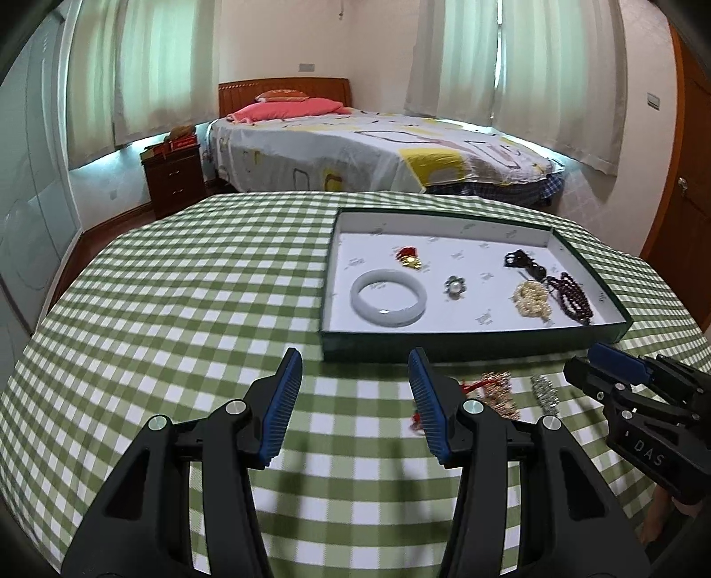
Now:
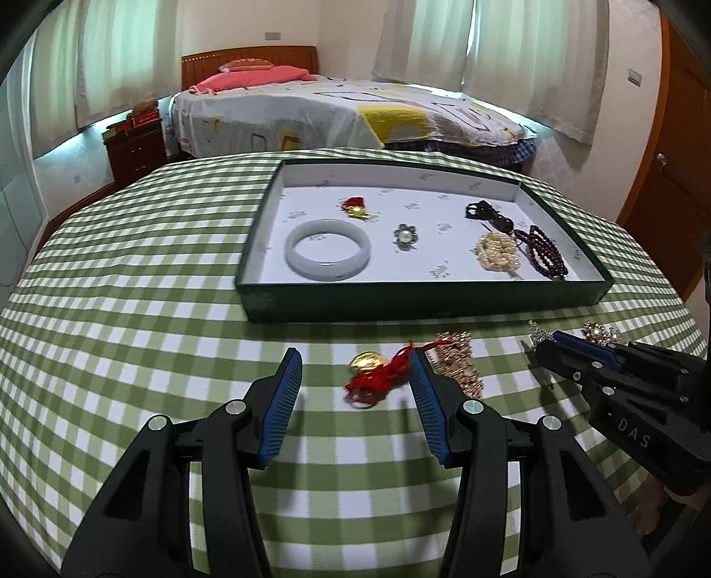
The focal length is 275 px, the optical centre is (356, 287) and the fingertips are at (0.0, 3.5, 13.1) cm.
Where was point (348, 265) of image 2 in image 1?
[408, 314]
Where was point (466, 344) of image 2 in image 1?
[507, 382]
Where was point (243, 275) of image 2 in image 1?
[323, 321]
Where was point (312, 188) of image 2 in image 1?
[366, 235]
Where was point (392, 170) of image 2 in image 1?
[438, 221]
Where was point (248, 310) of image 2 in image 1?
[327, 352]
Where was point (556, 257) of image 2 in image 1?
[583, 301]
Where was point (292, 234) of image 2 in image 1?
[356, 283]
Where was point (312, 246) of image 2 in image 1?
[374, 294]
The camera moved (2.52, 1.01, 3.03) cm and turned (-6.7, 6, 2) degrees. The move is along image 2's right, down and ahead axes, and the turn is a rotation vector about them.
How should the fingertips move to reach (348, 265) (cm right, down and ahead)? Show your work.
In image 1: (408, 314)
Lens distortion: small
With the camera's turn undone = (408, 314) rotated by (6.7, -6, -2) degrees = (379, 280)
Disparity in x = 379 - 348 = 31 px
Pixels from centre = 379 - 356 = 23 px
Depth = (focal length * move right - pixels from centre * move ahead) / disparity = (275 * 2.52 - 23 * 3.03) / 31 = (693 - 69.69) / 31 = 623.31 / 31 = 20.1 cm
Right of the camera = (x - centre x) * depth / focal length = (348 - 356) * 20.1 / 275 = -0.6 cm
Down from the camera = (y - centre y) * depth / focal length = (265 - 287) * 20.1 / 275 = -1.6 cm
From the fingertips = (right, down, depth) - fingertips = (-0.6, -1.6, 20.1) - (0.0, 3.5, 13.1) = (-0.6, -5.1, 7.0) cm
Would the fingertips close on that exact spot? no
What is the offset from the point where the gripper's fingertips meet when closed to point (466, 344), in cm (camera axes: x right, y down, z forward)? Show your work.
In image 1: (507, 382)
Lens distortion: too large to triangulate
Depth ≈ 16.0 cm
Right of the camera ≈ 7.0 cm
Down from the camera ≈ 3.6 cm
From the fingertips = (right, down, depth) - fingertips = (7.0, 3.6, 16.0) - (0.0, 3.5, 13.1) = (7.0, 0.1, 2.9) cm
Would the fingertips close on that exact spot? no
